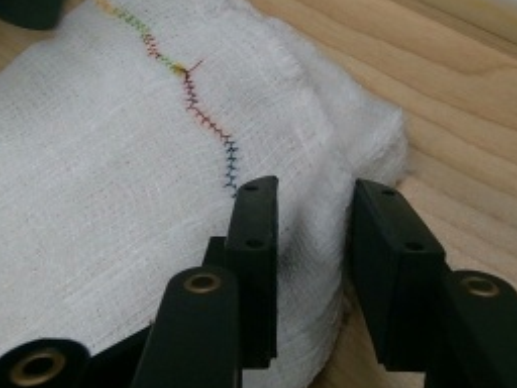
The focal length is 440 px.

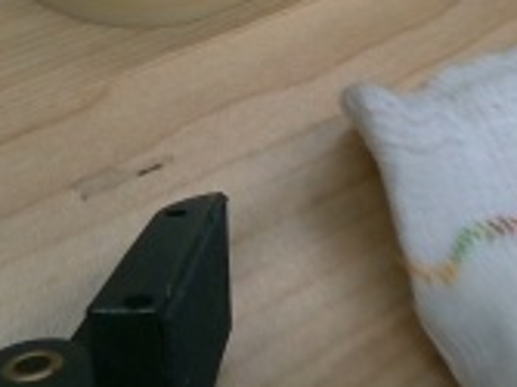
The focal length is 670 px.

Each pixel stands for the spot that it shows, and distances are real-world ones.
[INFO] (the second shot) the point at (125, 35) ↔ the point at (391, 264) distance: 7.8 cm.
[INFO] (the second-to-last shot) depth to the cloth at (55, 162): 11.9 cm.
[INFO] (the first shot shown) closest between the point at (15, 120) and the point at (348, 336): The point at (348, 336).
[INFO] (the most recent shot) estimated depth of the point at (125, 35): 15.4 cm.
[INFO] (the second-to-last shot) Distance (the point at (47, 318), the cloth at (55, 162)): 4.4 cm.
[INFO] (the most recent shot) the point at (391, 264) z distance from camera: 12.8 cm.
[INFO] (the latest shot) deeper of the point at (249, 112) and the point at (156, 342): The point at (249, 112).
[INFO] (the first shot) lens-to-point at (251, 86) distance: 12.3 cm.
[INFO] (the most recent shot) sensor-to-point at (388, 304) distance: 12.5 cm.
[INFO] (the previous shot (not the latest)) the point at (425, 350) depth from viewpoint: 7.2 cm.
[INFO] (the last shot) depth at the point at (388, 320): 12.3 cm.
